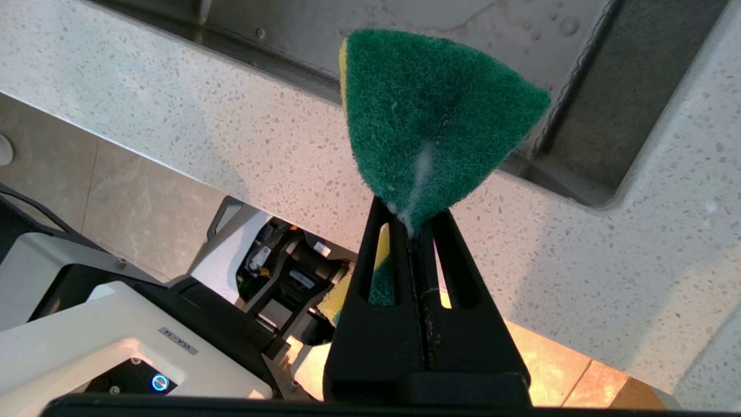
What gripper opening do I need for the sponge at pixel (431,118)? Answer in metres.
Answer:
0.043 metres
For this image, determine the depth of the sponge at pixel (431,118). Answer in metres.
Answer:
0.100 metres
